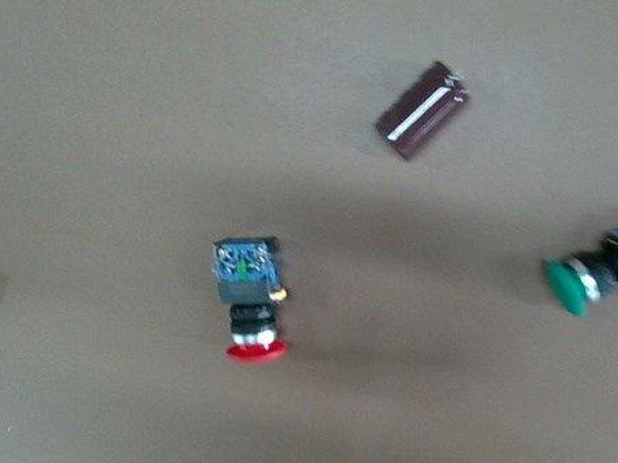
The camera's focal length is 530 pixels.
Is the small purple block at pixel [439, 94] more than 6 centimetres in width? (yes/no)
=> no
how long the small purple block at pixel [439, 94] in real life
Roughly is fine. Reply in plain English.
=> Looks like 5 centimetres.
